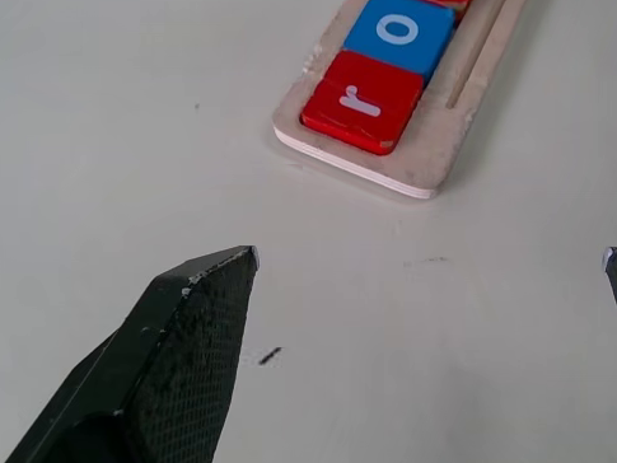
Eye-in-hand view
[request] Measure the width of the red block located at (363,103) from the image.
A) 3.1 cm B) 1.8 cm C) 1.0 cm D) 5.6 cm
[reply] A) 3.1 cm
